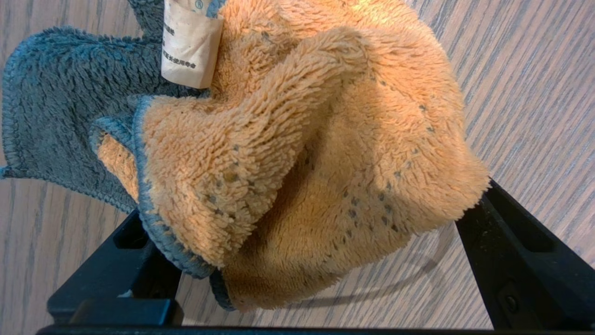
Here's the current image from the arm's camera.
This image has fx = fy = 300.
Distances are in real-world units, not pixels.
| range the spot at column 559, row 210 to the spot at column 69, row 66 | 210 millimeters |
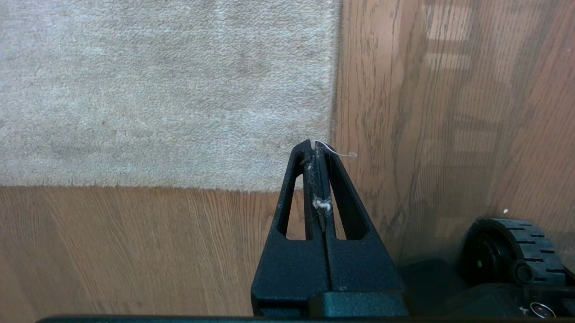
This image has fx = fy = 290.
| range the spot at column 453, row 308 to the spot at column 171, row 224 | 453 millimeters |
